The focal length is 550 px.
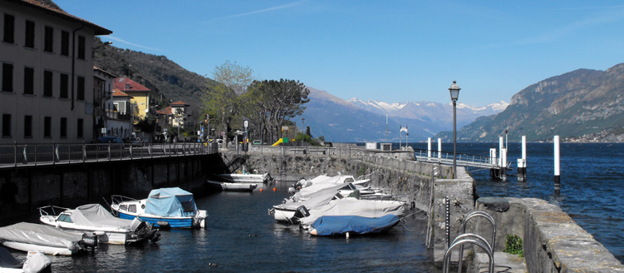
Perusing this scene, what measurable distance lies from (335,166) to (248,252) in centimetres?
4074

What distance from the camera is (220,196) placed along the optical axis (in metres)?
53.6

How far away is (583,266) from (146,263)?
20366 millimetres

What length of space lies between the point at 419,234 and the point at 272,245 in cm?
796

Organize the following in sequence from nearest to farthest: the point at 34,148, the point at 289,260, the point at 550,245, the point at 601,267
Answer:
the point at 601,267 < the point at 550,245 < the point at 289,260 < the point at 34,148

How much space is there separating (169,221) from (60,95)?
15851 mm

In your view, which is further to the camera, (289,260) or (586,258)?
(289,260)

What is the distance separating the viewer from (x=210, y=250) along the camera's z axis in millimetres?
26908

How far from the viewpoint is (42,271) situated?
717 inches

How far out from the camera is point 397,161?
46411 mm

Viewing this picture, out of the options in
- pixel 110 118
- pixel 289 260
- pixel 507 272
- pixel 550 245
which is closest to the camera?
pixel 550 245

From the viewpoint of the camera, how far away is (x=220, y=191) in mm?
58401

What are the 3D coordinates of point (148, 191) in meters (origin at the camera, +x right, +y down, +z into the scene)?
(-13.44, 4.47, 45.20)

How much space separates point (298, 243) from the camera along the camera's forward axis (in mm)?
28547

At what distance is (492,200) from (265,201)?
35.4 meters

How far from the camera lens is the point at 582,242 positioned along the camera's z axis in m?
8.04

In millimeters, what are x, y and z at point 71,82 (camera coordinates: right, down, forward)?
(-18379, -4101, 42232)

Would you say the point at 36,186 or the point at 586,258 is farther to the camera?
the point at 36,186

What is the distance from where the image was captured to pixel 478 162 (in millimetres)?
65638

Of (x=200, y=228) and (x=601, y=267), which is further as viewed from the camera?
(x=200, y=228)

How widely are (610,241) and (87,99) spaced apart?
38.2 meters

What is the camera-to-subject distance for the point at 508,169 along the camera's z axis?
65.8 meters

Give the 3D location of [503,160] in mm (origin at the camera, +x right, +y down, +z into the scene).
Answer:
(22831, 2818, 64981)
